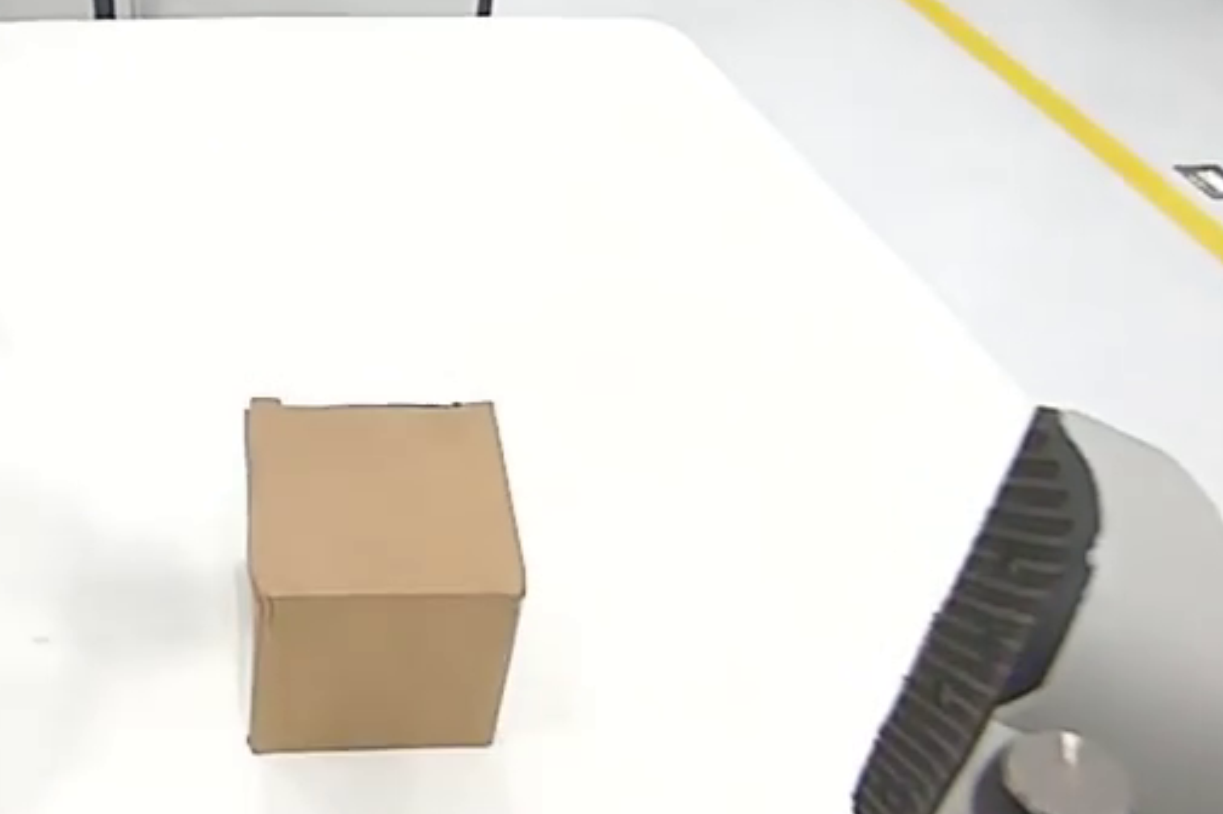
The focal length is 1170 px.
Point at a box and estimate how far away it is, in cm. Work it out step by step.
Pixel: (379, 519)
Endpoints: (384, 407), (386, 746)
Size in pixels = √((386 - 384)² + (746 - 407)²) = 339 px
Real size ≈ 10.9 cm
Distance from the camera = focal length × real size / size in pixels = 1170 × 10.9 / 339 = 37.6 cm
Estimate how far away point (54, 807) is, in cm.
36.2
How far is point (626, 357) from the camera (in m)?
0.55
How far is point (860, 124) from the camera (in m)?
2.17
